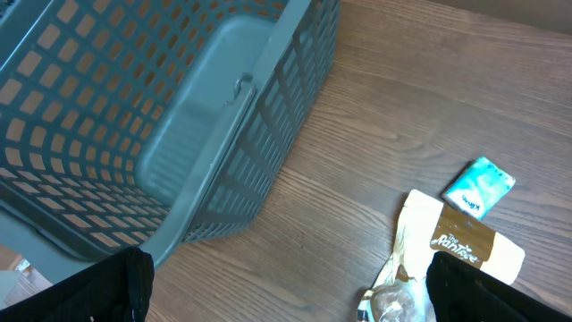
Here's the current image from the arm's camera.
(1) The small teal pack at column 483, row 183 needs to end up where the beige snack bag at column 435, row 229 is; how far left/right, up/down and forward/back should it go by the camera's axes?
(A) 73mm to the left, then 55mm down, then 18mm back (B) 73mm to the left, then 55mm up, then 18mm back (C) 73mm to the right, then 55mm down, then 18mm back (D) 73mm to the right, then 55mm up, then 18mm back
Solution: (A) 73mm to the left, then 55mm down, then 18mm back
(2) Would a person carrying the grey plastic basket at column 159, row 89 over to the small teal pack have to move it toward the right or the left side of the photo?
(A) left (B) right
Solution: (B) right
(3) The grey plastic basket at column 159, row 89 stays where it is. Does the small teal pack need to move up or down in the image to get there?
(A) up (B) down
Solution: (A) up
(4) Is the small teal pack too wide for fingers limited to a 60mm opening?
(A) No (B) Yes
Solution: (B) Yes
